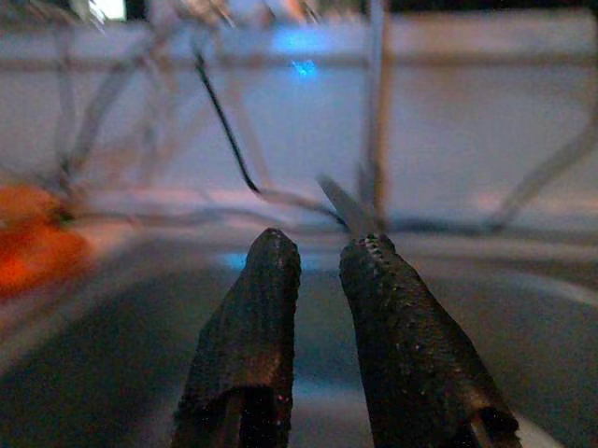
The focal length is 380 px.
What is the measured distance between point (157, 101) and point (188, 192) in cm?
11.8

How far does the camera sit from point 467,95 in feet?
1.330

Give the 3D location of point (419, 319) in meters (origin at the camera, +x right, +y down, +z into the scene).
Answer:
(0.022, 0.018, 0.066)

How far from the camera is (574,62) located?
1.248ft

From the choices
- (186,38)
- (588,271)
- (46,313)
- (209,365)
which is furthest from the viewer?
(186,38)

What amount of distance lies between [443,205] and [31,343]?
0.421 meters

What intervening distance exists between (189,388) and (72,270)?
0.355m

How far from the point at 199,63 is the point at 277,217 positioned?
0.658 ft

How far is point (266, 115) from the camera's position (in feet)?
1.437

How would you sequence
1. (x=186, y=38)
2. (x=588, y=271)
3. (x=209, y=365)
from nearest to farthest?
(x=209, y=365) → (x=588, y=271) → (x=186, y=38)

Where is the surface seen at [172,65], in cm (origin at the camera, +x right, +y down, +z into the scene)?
(-14.4, -17.7, 42.8)

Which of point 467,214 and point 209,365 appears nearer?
point 209,365

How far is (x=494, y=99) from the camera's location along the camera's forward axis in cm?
40.3

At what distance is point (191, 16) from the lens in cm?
40.0

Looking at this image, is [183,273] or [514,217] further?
[514,217]

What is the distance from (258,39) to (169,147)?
174 millimetres

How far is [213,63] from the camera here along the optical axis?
42.2cm

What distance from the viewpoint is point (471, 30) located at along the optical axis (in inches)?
14.61

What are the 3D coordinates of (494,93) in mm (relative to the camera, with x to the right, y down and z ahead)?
(214, -136, 402)

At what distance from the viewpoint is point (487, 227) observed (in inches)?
17.49

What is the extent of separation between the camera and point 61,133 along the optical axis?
1.552ft

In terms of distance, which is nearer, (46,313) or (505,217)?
(46,313)

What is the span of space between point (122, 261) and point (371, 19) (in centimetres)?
34.4
